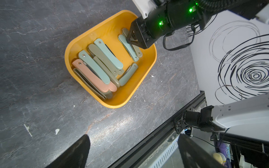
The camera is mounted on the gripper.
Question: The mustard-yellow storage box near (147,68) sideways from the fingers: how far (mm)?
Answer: 42 mm to the right

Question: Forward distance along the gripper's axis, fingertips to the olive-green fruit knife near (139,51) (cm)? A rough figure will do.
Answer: about 28 cm

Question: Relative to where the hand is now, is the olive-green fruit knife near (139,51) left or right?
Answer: right

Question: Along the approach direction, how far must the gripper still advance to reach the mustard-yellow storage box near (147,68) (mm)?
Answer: about 219 mm

